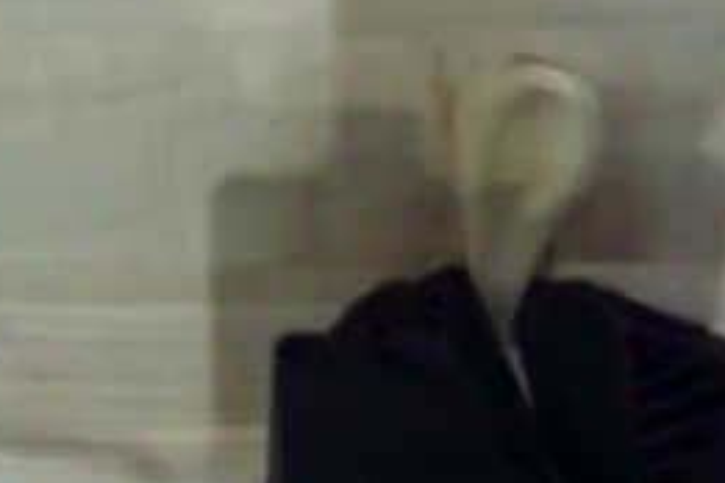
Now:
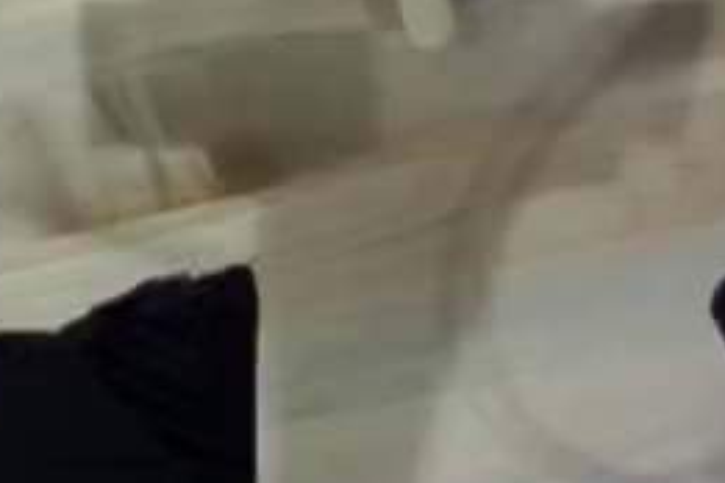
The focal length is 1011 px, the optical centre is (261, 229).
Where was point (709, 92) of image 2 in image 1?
out of view
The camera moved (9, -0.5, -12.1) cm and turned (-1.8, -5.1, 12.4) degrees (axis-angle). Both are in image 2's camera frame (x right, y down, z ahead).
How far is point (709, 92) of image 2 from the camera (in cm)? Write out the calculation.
In image 1: out of view, so can't triangulate
Estimated depth ≈ 31.6 cm
